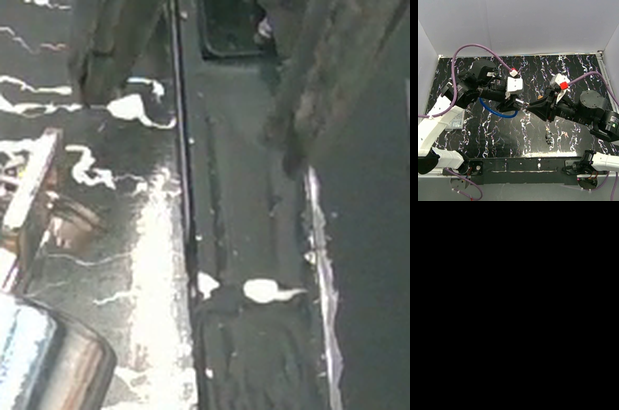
3D dist the point at column 150, row 284 to the point at column 11, row 101 = 0.126 m
the point at column 150, row 402 depth (from camera) = 0.471 m
the point at column 381, row 331 camera range = 0.509 m
